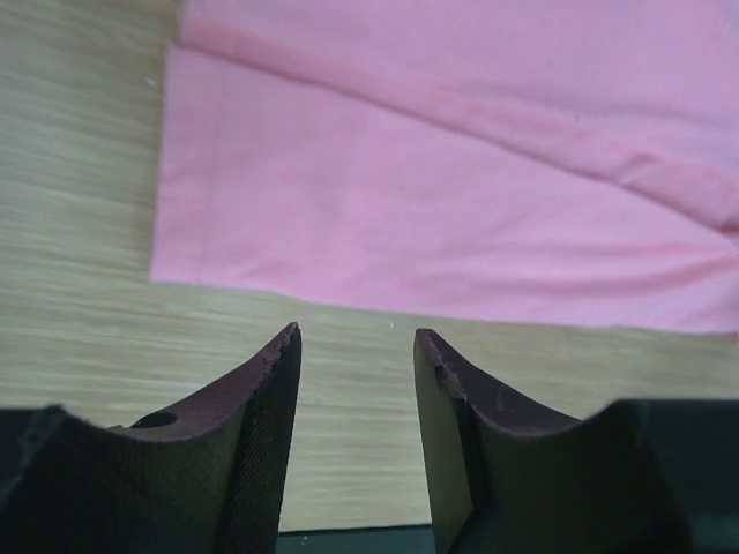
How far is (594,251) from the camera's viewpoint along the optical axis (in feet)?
0.995

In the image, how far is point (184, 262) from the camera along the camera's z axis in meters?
0.232

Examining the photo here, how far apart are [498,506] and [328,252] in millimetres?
200

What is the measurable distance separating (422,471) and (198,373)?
0.199 metres

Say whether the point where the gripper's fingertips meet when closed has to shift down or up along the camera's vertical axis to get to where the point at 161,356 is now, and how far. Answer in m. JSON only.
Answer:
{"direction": "down", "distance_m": 0.025}

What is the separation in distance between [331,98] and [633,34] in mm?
167

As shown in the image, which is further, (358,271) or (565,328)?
(565,328)

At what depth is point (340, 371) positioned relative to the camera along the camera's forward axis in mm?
292

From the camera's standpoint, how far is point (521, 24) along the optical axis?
0.222 metres

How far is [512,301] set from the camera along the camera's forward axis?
0.304m

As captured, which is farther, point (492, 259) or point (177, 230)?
point (492, 259)

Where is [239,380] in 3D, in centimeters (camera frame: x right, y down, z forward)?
(-2.8, 2.2, 9.7)

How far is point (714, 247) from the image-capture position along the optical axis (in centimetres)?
33.4

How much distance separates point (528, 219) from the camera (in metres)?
0.277

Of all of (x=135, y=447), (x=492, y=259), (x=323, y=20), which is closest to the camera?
(x=135, y=447)

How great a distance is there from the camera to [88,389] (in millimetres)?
250

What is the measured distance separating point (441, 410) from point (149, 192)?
0.182 m

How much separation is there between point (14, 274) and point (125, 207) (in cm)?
6.2

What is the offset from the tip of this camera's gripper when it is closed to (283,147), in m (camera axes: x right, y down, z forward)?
(-0.039, -0.082, 0.069)

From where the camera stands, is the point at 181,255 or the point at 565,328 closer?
the point at 181,255

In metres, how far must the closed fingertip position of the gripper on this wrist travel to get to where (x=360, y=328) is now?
0.132

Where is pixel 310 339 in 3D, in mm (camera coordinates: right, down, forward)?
(-37, 37, 275)

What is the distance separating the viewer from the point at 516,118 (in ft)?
0.802

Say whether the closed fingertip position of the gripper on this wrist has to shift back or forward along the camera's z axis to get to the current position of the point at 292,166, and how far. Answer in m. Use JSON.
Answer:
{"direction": "forward", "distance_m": 0.075}

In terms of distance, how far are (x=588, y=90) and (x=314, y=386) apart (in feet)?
0.777

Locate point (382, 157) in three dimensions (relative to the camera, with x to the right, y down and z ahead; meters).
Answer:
(0.006, -0.063, 0.235)

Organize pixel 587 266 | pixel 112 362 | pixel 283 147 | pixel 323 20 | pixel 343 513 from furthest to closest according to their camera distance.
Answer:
pixel 343 513 > pixel 587 266 > pixel 112 362 > pixel 283 147 > pixel 323 20
